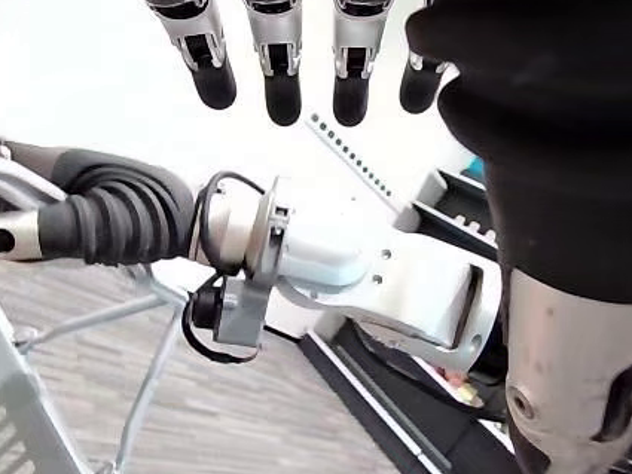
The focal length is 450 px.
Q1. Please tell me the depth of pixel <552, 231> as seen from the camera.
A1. 7.5 cm

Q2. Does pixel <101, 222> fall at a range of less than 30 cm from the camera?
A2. Yes

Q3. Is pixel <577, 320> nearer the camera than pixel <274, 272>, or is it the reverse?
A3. Pixel <577, 320>

